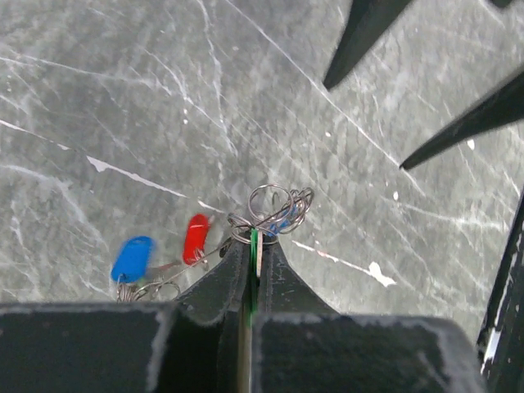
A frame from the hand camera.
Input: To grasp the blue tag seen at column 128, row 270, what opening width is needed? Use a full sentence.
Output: The real width of the blue tag seen at column 128, row 270 is roughly 2.8 centimeters.
